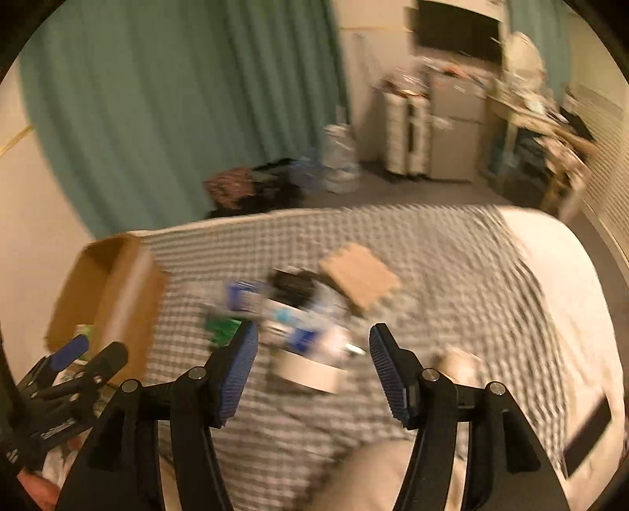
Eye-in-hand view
Q: Estimate the distance that separates pixel (379, 63) and pixel (404, 265). In m, please. Number only.
A: 1.65
Q: From where this photo was taken, how far away is pixel (404, 265)? In m, please. Number only.
A: 0.37
Q: Quick one: depth of pixel (375, 171)? In m, please. Number only.
A: 1.65
Q: What is the depth value of pixel (379, 63)? In m, please. Number only.
A: 1.21
Q: Camera distance of pixel (245, 138)? In m, please. Number only.
A: 1.75
